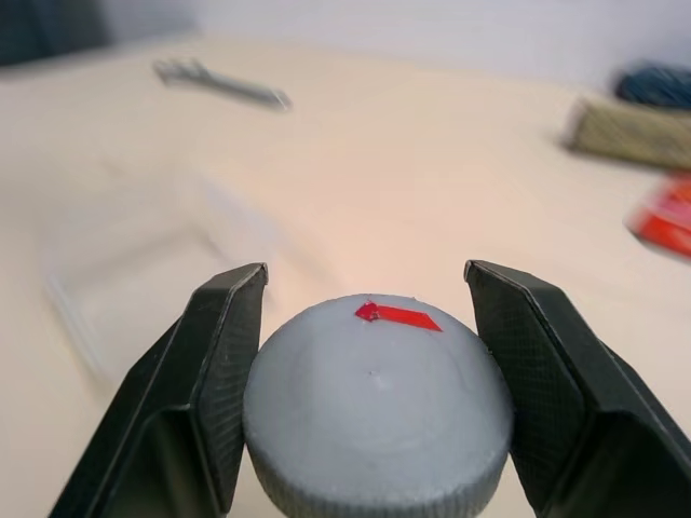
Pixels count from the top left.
The surface at <609, 145> further away than the surface at <217, 431>? Answer yes or no. -> Yes.
What's the extra depth of the surface at <652, 71> beyond the surface at <472, 426>? Measure in cm. -> 39.1 centimeters.
Please report the distance between the lens and the surface at <340, 357>. Measure in cm. -> 7.5 centimeters.
Find out if the surface at <531, 491> is farther than 10 centimeters from the camera
Answer yes or no. -> No.
